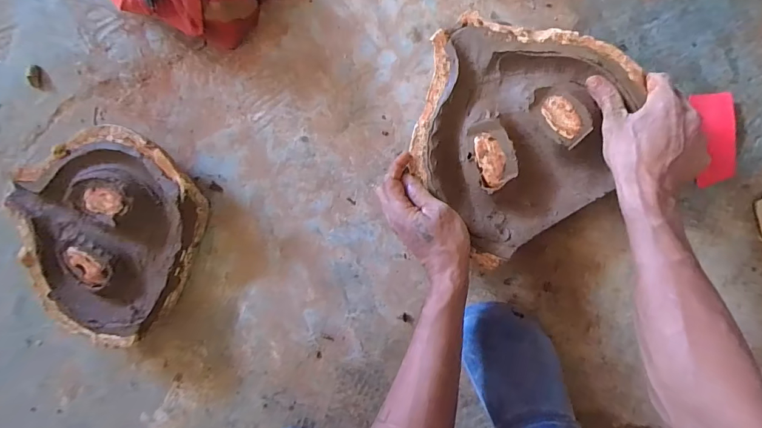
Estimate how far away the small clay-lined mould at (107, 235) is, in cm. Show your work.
Endpoints: (21, 169), (164, 313)
Actual size ~ 28.0 cm
Apparent size = sqrt((164 - 21)**2 + (313 - 169)**2) = 203 px
Focal length ~ 400 px
Distance = focal length * actual size / apparent size = 400 * 28.0 / 203 = 55.2 cm
